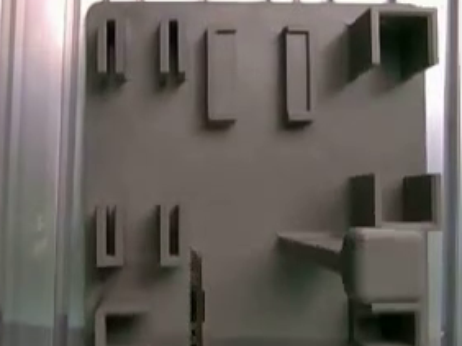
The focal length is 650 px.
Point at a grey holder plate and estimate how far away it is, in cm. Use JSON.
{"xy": [254, 130], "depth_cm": 39.3}
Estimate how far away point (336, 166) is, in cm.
39.3
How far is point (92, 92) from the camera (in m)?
0.394
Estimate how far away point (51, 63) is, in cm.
39.9
